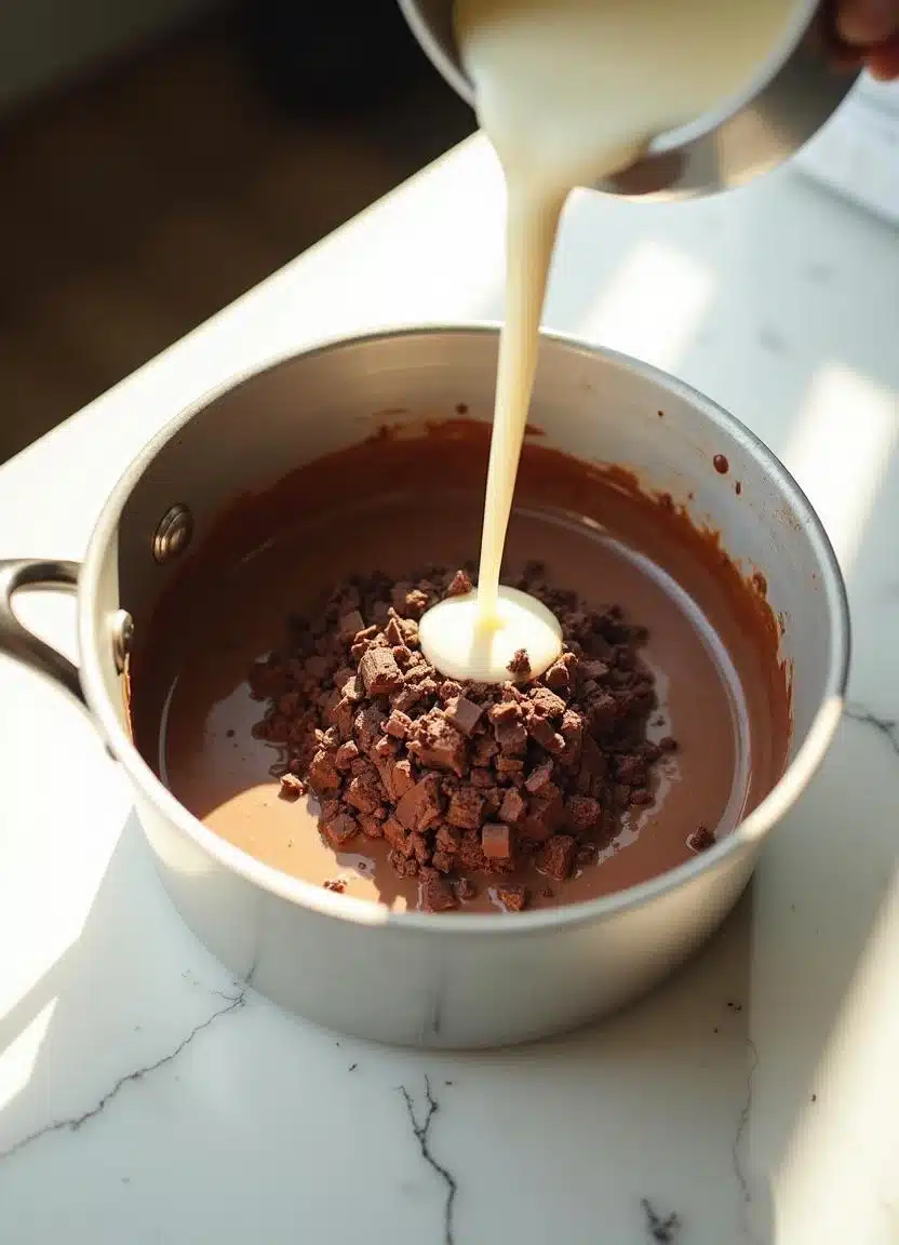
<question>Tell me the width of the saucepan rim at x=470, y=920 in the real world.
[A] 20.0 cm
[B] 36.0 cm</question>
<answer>A</answer>
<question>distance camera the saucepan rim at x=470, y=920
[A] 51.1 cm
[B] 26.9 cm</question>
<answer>A</answer>
